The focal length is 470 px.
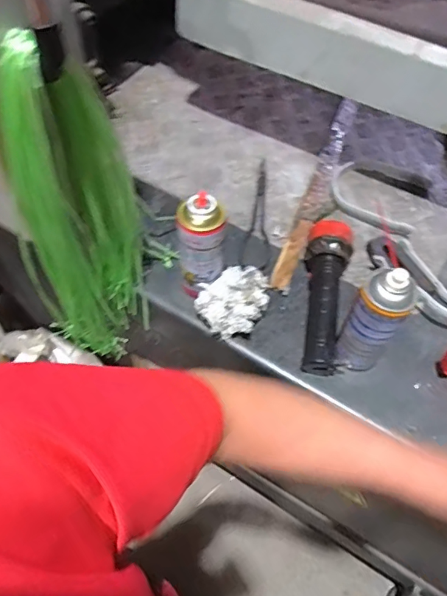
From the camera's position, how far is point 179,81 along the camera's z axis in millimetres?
1066

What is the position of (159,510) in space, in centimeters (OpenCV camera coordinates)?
(-3.7, 12.3, 26.7)

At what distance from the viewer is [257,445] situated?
35.4 centimetres

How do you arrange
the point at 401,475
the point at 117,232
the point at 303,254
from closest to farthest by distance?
the point at 401,475 < the point at 117,232 < the point at 303,254

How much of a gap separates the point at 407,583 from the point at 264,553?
1.147ft

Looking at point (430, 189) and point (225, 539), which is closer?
point (430, 189)

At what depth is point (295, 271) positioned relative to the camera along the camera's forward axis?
0.756 m

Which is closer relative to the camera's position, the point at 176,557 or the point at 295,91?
the point at 295,91

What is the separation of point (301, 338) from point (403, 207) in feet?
1.128

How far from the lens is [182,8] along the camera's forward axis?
80.9 cm

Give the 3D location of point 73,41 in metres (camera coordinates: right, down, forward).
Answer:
(-0.135, -0.230, 0.431)

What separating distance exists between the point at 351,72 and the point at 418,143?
0.938 feet

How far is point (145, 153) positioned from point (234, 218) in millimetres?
240

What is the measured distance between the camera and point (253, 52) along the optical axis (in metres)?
0.811

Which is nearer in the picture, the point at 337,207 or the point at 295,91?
the point at 337,207

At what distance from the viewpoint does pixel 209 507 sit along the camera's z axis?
127.9 cm

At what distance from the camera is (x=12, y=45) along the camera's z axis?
42.4cm

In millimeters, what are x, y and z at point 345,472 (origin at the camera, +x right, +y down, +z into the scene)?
(92, 133, 355)

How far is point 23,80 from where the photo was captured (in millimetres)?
425

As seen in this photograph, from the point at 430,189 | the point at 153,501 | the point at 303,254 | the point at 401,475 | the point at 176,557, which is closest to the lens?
the point at 153,501

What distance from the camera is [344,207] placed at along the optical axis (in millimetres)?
861

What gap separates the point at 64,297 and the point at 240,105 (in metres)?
0.604

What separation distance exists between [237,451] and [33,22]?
1.266 ft
